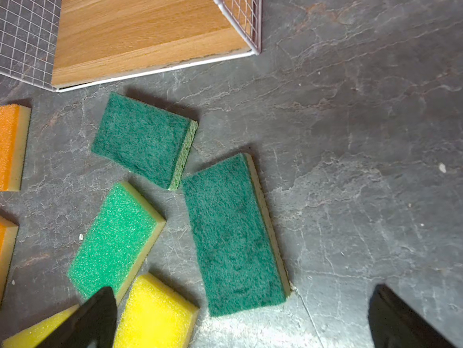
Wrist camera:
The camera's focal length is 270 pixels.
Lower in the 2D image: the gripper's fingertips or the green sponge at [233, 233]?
In the 2D image, the gripper's fingertips appear lower than the green sponge at [233, 233].
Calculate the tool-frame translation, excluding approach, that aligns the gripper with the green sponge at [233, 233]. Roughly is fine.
You'd move 2 millimetres to the left and 71 millimetres down.
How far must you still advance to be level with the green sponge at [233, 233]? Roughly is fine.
About 110 millimetres along the axis.
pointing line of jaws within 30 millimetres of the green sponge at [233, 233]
no
